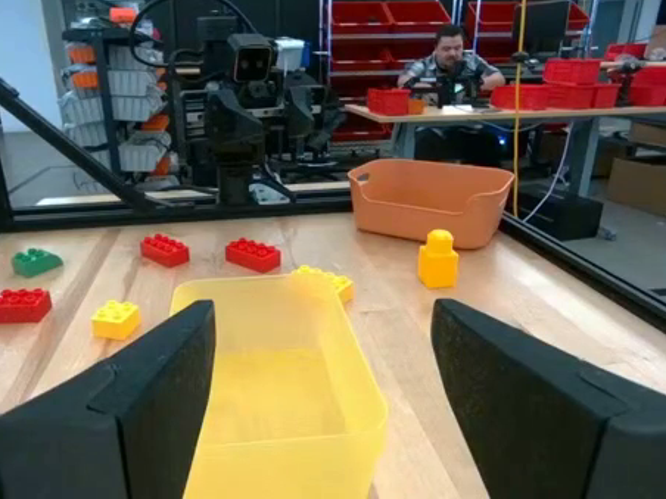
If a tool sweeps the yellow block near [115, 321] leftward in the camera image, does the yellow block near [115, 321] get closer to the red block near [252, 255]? No.
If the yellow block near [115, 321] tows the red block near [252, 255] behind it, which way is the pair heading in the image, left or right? Left.
